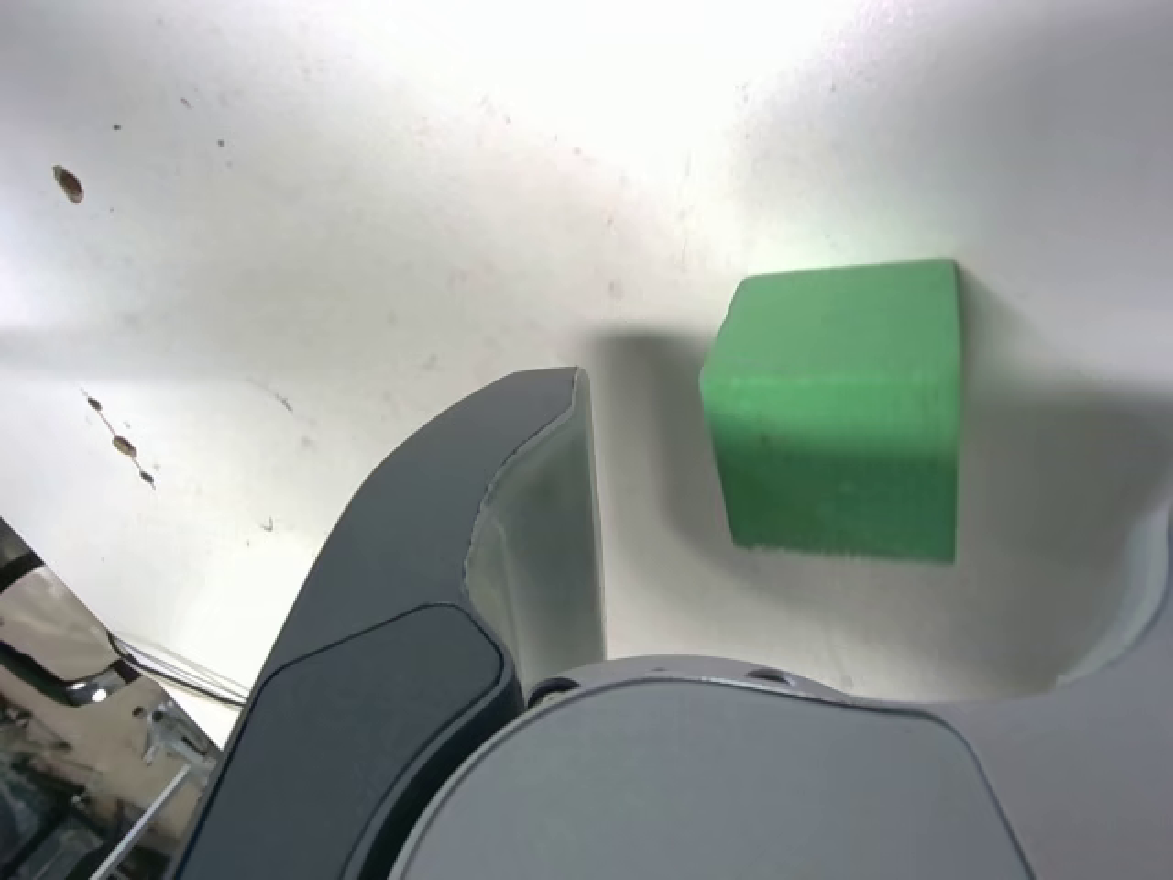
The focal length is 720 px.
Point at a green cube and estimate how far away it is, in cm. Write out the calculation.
Position in the image: (840, 407)
Edge pixels: (703, 405), (962, 412)
Apparent size = √((962 − 703)² + (412 − 405)²) = 259 px
Real size ≈ 3.5 cm
Depth = focal length × real size ÷ apparent size = 720 × 3.5 ÷ 259 = 9.7 cm
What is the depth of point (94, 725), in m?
3.247
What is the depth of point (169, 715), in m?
2.865
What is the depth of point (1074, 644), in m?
0.174
